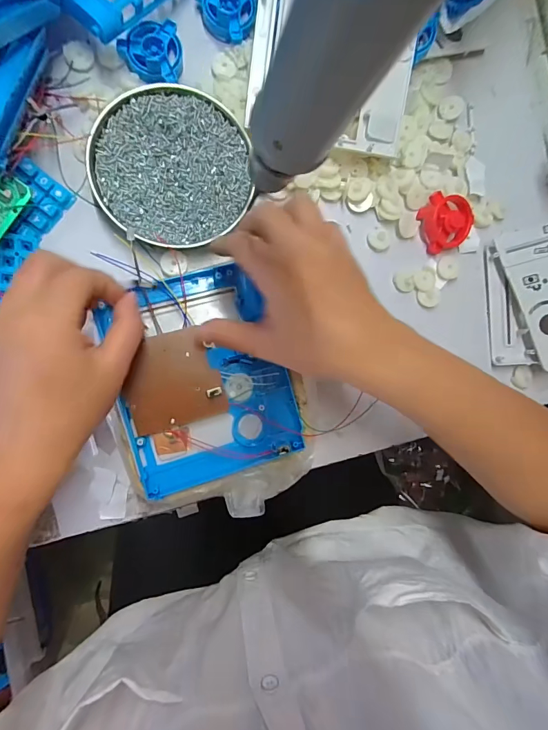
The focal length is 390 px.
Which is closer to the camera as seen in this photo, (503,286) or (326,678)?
(326,678)

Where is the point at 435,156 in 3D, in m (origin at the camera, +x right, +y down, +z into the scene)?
(0.161, -0.207, 0.387)

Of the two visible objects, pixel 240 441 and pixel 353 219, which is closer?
pixel 240 441

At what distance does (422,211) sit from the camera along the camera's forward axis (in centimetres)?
38.7

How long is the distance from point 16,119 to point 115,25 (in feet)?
0.359

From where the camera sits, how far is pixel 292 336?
0.806ft

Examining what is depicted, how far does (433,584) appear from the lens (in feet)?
0.948

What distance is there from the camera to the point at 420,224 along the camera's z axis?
0.388 m

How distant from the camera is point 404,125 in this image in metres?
0.384

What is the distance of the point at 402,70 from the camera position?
348 mm

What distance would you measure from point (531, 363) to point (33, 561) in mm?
752

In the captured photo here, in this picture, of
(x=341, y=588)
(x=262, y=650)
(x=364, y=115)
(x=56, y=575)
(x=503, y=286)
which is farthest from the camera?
(x=56, y=575)

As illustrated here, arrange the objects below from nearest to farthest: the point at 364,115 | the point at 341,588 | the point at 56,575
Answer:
the point at 341,588 → the point at 364,115 → the point at 56,575

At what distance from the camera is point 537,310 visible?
0.385 meters

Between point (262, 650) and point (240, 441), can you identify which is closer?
point (262, 650)

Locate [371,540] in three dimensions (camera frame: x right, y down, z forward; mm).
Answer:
(96, 173, 384)

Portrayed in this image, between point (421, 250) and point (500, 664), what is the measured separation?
33.2cm

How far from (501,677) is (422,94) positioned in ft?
1.574

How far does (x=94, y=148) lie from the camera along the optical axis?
32.6cm

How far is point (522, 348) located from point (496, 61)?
0.307m

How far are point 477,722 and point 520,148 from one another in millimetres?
502

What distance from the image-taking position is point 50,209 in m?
0.329

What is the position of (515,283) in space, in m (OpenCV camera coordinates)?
(0.240, -0.081, 0.387)
